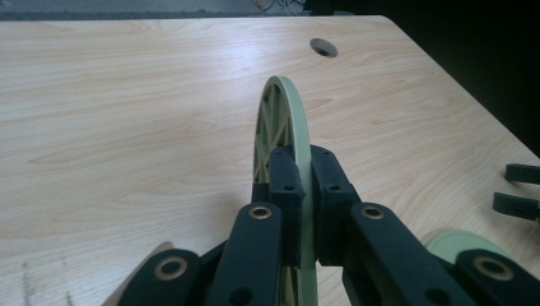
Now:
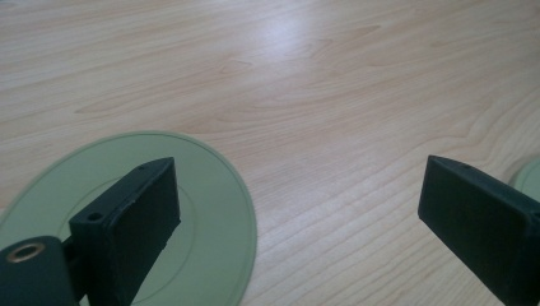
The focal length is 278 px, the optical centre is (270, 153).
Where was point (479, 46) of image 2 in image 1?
[408, 127]
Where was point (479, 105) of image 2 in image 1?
[403, 182]
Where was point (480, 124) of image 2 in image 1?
[403, 199]
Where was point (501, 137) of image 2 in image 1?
[417, 212]
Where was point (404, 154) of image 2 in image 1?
hidden
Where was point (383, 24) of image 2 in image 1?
[335, 98]
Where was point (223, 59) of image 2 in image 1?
[189, 117]
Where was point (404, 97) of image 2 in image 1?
[346, 170]
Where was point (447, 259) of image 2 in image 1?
out of view
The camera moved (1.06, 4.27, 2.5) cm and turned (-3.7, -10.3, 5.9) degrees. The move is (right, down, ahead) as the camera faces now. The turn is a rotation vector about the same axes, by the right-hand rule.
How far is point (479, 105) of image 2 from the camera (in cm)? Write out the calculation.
Match in image 1: (403, 182)
Lens distortion: small
With the camera's turn undone = (403, 182) rotated by (3.7, 10.3, -5.9) degrees = (472, 148)
Parallax in y = 148 - 105 = 43 px
Pixels from centre = 148 - 153 = -5 px
Depth = (focal length * move down - pixels from centre * move ahead) / parallax = (278 * 4.27 - (-5) * 2.5) / 43 = (1187.06 - (-12.5)) / 43 = 1199.56 / 43 = 27.9 cm
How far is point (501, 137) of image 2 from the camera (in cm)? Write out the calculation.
Match in image 1: (417, 212)
Lens distortion: small
With the camera's turn undone = (417, 212) rotated by (3.7, 10.3, -5.9) degrees = (492, 180)
Parallax in y = 180 - 137 = 43 px
Pixels from centre = 180 - 153 = 27 px
Depth = (focal length * move down - pixels from centre * move ahead) / parallax = (278 * 4.27 - 27 * 2.5) / 43 = (1187.06 - 67.5) / 43 = 1119.56 / 43 = 26.0 cm
